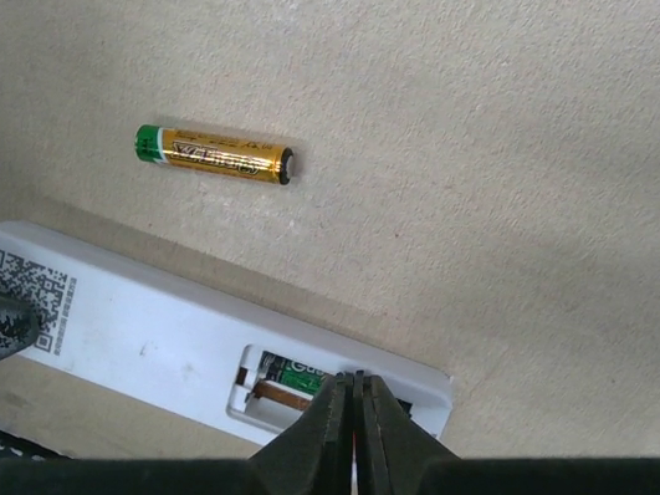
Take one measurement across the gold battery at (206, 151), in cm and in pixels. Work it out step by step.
Physical size ≈ 4.3 cm
Endpoints: (136, 139), (290, 166)
Size in pixels = √((290 − 136)² + (166 − 139)²) = 156 px
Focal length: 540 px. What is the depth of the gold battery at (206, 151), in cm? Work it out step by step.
Depth = focal length × physical size / size in pixels = 540 × 4.3 / 156 = 14.9 cm
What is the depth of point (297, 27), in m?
0.137
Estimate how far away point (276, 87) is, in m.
0.144
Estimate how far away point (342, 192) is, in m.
0.152
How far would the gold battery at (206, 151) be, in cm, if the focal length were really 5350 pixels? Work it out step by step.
Depth = focal length × physical size / size in pixels = 5350 × 4.3 / 156 = 147.5 cm
